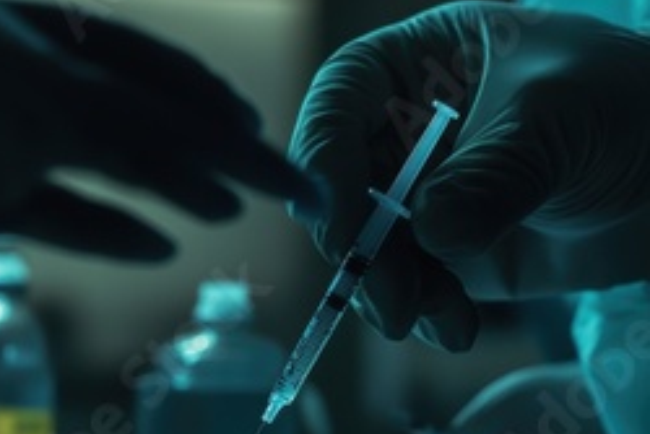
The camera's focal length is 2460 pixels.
- How wide do my fingers need to spread to hold the syringe barrel?
- 0.4 inches, roughly.
- What's the camera's distance to the plastic bottle near (219, 404)?
- Around 53.9 inches.
- What's the depth to the syringe near (352, 271)?
- Around 40.1 inches.
